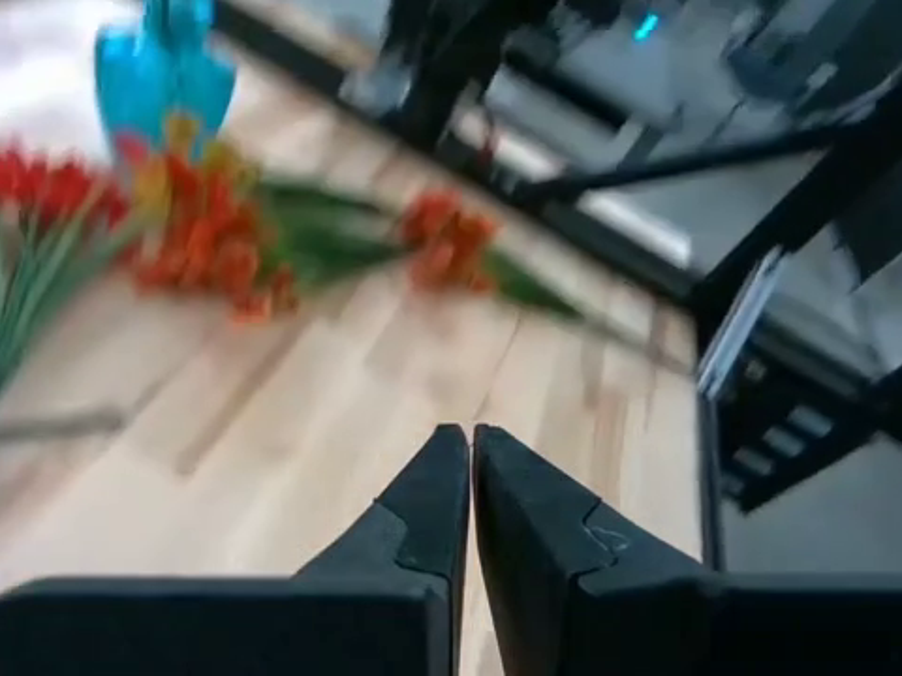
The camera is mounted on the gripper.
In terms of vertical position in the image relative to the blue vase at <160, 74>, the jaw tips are further down.
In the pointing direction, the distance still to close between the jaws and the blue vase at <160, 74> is 32.2 centimeters.
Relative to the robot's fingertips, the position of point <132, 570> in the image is lower.
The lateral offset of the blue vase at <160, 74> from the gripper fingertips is 17.3 centimeters to the left.
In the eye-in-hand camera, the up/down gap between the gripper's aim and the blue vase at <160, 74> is 8.5 centimeters up.
